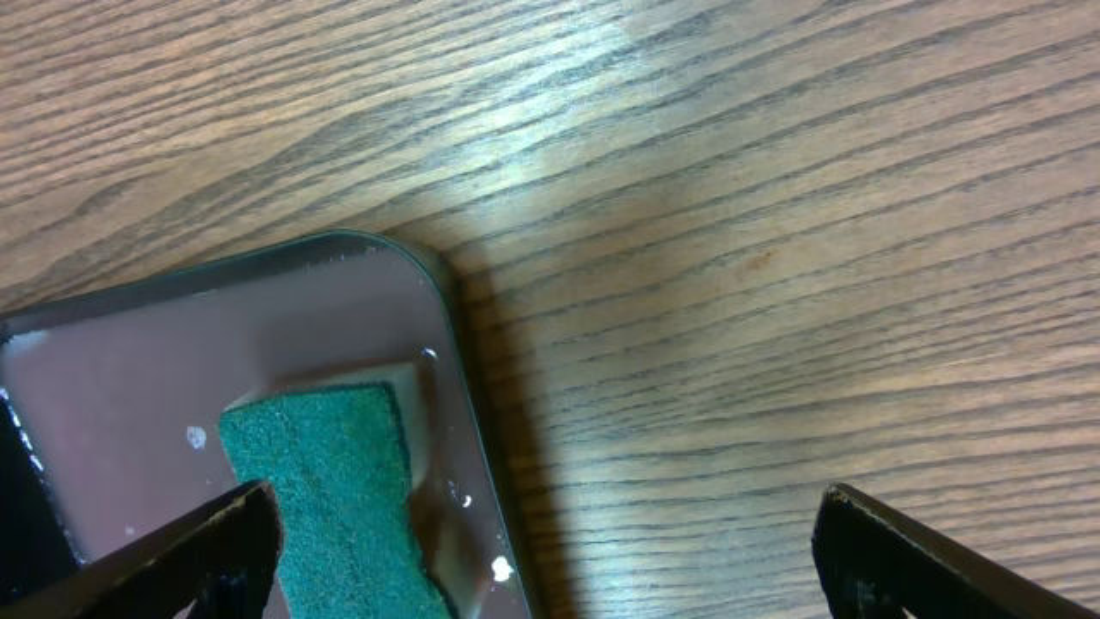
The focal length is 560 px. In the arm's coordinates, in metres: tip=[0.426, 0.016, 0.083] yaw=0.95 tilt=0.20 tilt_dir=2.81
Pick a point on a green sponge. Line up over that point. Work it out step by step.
Green sponge: at (315, 441)
Spot straight below the gripper: (561, 351)
Offset right in the image ≈ -0.069 m
Offset up in the image ≈ -0.019 m
Image right, in the arm's axes = (cos(yaw), sin(yaw)) = (cos(0.95), sin(0.95)) = (0.582, 0.813)
Image up, in the arm's axes = (-sin(yaw), cos(yaw)) = (-0.813, 0.582)
Move = offset right * image right + offset up * image up = -0.069 * (0.582, 0.813) + (-0.019) * (-0.813, 0.582) = (-0.025, -0.067) m
Target = tip + move = (0.426, 0.016) + (-0.025, -0.067) = (0.401, -0.051) m
Distance to move = sqrt((-0.025)^2 + (-0.067)^2) = 0.072 m
Already lined up (within 0.02 m)? 0.072 >= 0.02, so no
